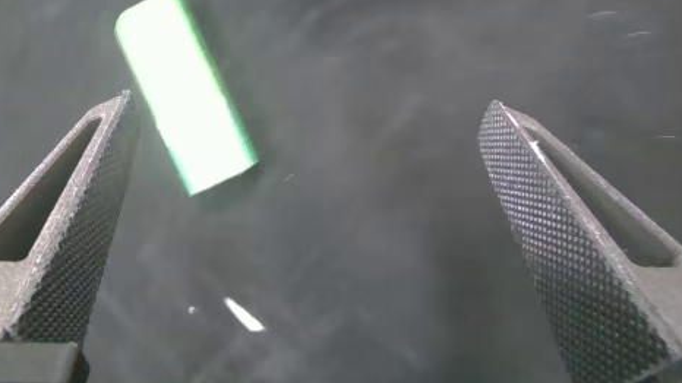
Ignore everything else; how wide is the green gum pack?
0.031 metres

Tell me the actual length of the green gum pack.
0.082 metres

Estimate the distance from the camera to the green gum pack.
0.195 metres

